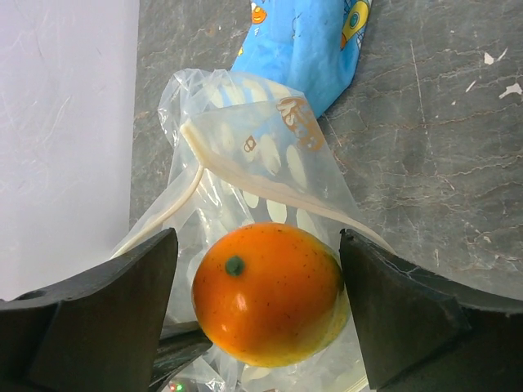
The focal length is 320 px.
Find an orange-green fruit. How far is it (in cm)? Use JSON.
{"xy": [266, 294], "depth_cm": 11.6}
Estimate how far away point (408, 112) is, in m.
0.234
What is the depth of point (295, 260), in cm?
12.3
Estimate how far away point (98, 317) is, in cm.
7.7
